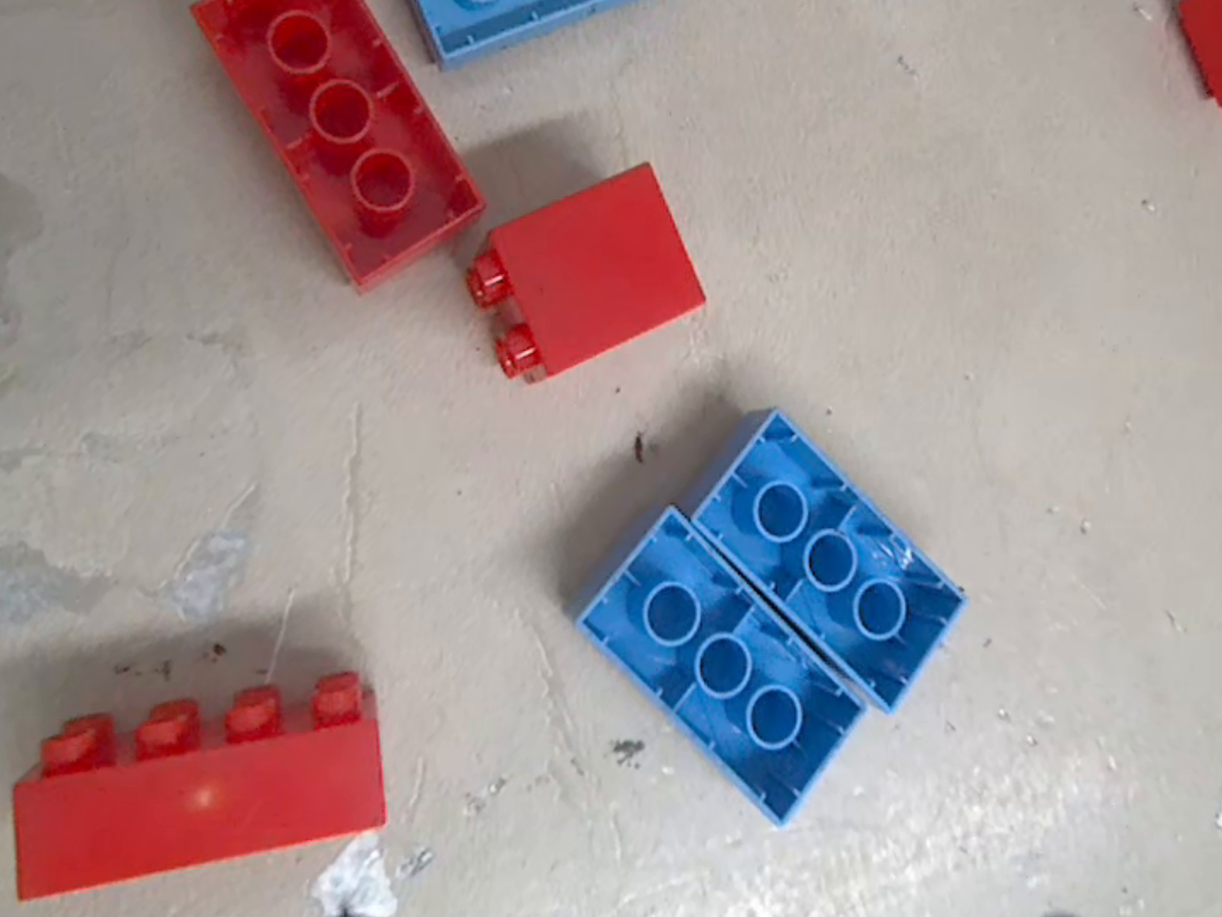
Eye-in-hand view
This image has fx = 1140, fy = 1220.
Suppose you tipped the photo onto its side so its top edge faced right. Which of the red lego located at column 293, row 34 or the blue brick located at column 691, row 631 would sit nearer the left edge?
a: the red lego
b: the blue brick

b

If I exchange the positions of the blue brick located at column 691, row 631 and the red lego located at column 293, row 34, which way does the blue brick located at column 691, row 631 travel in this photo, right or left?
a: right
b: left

b

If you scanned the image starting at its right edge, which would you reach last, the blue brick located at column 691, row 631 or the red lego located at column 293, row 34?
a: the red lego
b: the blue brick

a

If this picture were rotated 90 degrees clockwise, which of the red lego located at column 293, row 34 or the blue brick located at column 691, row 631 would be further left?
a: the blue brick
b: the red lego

a

